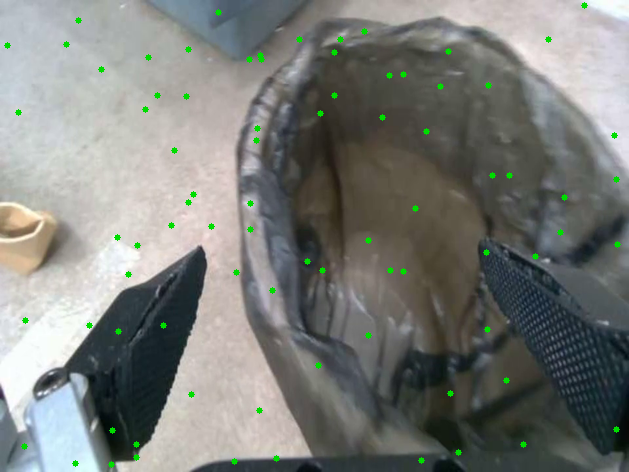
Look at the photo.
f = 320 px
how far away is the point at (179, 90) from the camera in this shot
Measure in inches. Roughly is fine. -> 23 inches
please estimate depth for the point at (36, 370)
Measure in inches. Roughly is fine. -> 14 inches
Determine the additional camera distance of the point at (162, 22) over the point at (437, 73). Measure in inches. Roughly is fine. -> 15 inches
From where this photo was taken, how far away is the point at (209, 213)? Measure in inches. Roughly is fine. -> 18 inches
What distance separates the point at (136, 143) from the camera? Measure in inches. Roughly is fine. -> 20 inches
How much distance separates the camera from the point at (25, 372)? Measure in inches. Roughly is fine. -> 14 inches
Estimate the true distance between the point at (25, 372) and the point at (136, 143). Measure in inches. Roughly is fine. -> 11 inches
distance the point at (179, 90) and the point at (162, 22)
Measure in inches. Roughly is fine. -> 7 inches
